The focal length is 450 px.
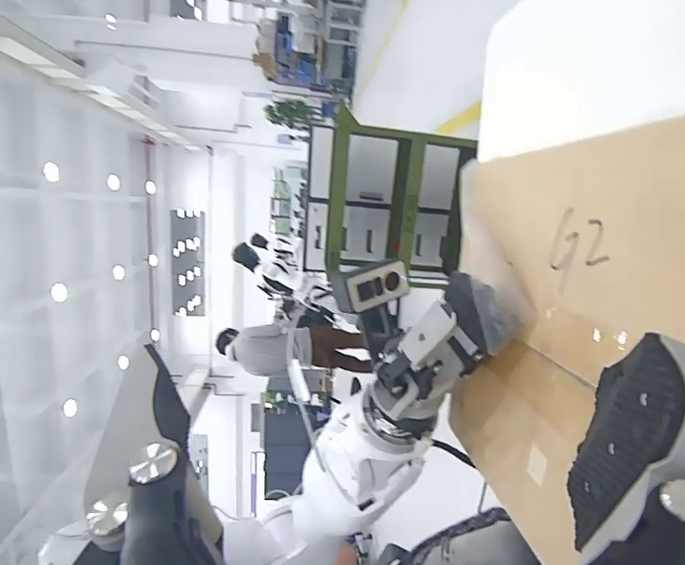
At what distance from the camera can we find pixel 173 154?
7.351m

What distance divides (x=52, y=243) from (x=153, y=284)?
6.133ft

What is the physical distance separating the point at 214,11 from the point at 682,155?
7.825 meters

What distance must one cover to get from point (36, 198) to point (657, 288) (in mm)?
6365

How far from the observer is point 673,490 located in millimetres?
61

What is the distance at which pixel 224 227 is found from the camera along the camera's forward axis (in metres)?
7.158

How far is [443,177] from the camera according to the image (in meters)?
2.030

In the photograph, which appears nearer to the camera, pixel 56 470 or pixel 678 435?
pixel 678 435

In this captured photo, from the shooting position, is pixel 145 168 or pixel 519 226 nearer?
pixel 519 226

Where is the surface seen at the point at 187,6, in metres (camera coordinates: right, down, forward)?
(-2.196, -3.884, 6.728)

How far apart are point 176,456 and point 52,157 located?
6.658m

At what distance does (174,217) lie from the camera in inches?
285.96

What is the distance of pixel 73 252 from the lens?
5.812 m

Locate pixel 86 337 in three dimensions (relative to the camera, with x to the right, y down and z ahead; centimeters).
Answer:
(-327.5, 72.3, 589.7)

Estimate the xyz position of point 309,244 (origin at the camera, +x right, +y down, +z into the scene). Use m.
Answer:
(-0.179, -0.182, 2.290)

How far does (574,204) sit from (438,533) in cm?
107.5

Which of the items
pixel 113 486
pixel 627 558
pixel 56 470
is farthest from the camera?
pixel 56 470

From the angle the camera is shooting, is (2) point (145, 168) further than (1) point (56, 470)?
Yes

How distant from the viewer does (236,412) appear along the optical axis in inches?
257.36

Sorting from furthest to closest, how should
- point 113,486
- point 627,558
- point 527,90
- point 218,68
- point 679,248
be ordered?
point 218,68 → point 527,90 → point 679,248 → point 113,486 → point 627,558

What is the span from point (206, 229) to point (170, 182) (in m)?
0.947

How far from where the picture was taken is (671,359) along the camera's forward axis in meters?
0.076

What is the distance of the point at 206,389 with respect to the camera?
678.8 cm
